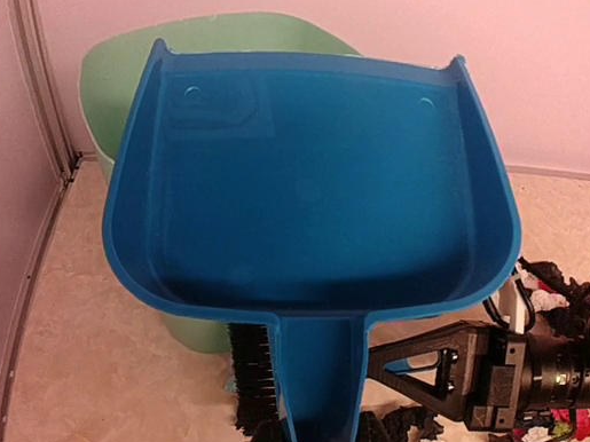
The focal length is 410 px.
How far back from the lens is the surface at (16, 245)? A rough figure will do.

45 cm.

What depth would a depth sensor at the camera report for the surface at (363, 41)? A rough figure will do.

50 cm.

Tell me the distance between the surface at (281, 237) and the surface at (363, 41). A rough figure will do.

46 cm.

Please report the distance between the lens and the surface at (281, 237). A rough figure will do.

12 cm.

